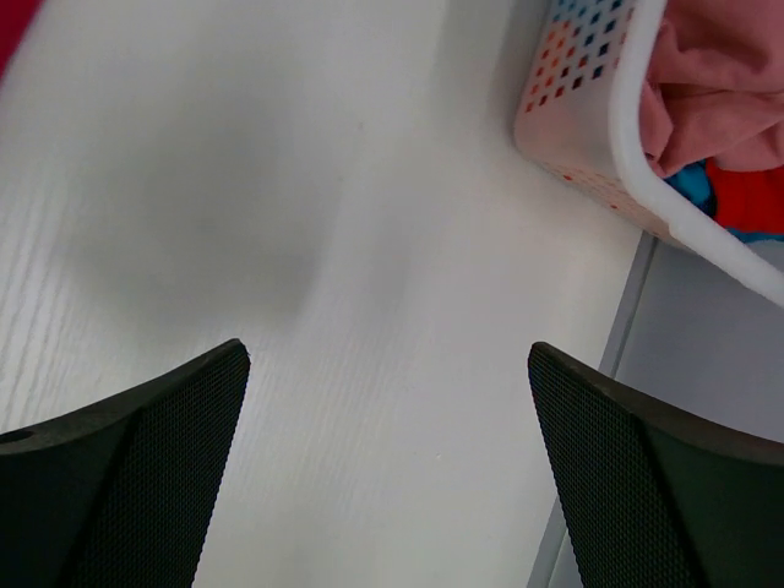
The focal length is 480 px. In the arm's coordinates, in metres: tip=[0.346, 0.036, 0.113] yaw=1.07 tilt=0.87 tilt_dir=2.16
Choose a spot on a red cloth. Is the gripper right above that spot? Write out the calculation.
Red cloth: at (750, 201)
Where the gripper would land: (291, 307)
Error right in the picture: about 0.238 m
Error up in the picture: about 0.055 m
Picture right, in the arm's axes = (cos(yaw), sin(yaw)) = (cos(1.07), sin(1.07)) = (0.480, 0.877)
Picture up, in the arm's axes = (-sin(yaw), cos(yaw)) = (-0.877, 0.480)
Move = error right * picture right + error up * picture up = 0.238 * (0.480, 0.877) + 0.055 * (-0.877, 0.480) = (0.066, 0.235) m
Goal = tip + move = (0.346, 0.036) + (0.066, 0.235) = (0.412, 0.271) m
Length of the move = sqrt(0.066^2 + 0.235^2) = 0.244 m
Lined up (within 0.02 m)? 0.244 >= 0.02, so no
